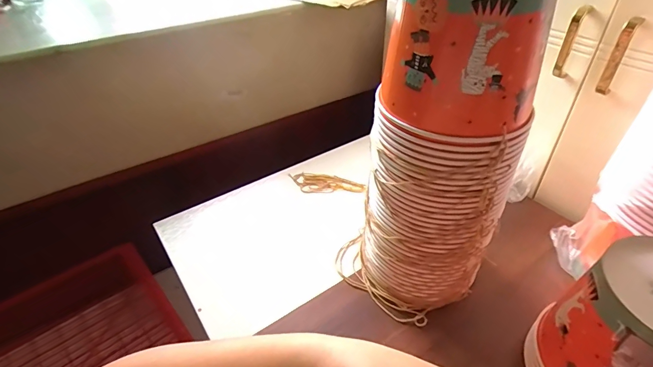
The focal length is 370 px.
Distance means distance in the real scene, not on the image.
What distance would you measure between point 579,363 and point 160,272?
96.1 centimetres

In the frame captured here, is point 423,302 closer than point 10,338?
Yes

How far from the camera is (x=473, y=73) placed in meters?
0.32

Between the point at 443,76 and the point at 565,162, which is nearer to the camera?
the point at 443,76

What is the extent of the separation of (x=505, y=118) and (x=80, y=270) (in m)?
0.95

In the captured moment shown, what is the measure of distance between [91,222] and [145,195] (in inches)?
4.76

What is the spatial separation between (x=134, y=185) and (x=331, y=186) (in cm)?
44.8

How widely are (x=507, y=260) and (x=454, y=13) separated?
398 millimetres

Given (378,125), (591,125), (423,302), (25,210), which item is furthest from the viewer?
(25,210)

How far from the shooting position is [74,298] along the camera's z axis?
89.6 centimetres

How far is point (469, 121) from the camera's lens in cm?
34.1

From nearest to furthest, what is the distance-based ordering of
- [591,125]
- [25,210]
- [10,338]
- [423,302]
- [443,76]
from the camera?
[443,76] → [423,302] → [591,125] → [25,210] → [10,338]

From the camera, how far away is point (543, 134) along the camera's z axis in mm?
648

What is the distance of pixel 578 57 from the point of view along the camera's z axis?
0.56 m

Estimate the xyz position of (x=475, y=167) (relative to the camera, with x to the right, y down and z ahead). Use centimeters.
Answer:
(14.6, -1.5, 36.1)

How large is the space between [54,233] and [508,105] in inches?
34.47

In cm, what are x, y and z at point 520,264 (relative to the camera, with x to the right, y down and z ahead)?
(29.2, 12.2, 55.5)

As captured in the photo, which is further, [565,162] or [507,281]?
[565,162]

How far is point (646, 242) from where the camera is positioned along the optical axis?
0.37 meters

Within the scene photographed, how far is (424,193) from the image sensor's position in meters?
0.39

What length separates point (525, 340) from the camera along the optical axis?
462mm

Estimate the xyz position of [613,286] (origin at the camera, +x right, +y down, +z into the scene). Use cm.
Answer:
(25.7, 9.2, 33.1)

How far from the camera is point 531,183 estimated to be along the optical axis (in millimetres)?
679
